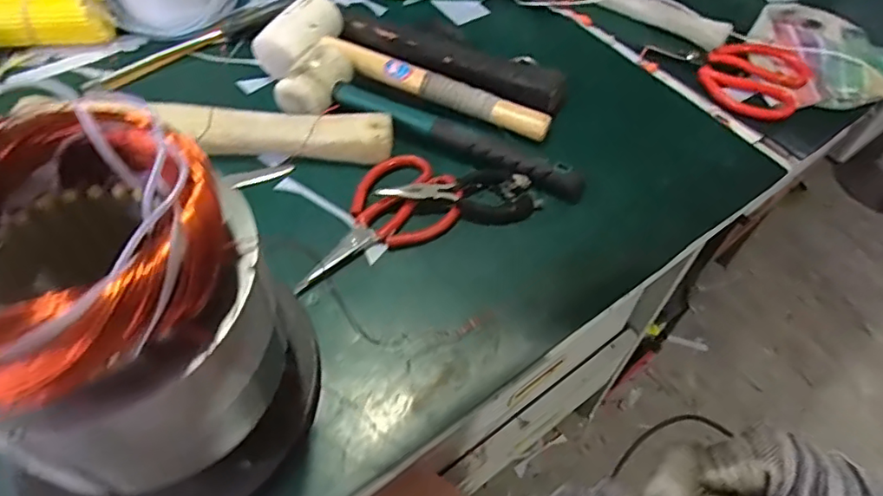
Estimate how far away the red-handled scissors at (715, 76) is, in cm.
56.8
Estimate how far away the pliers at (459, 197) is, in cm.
47.6
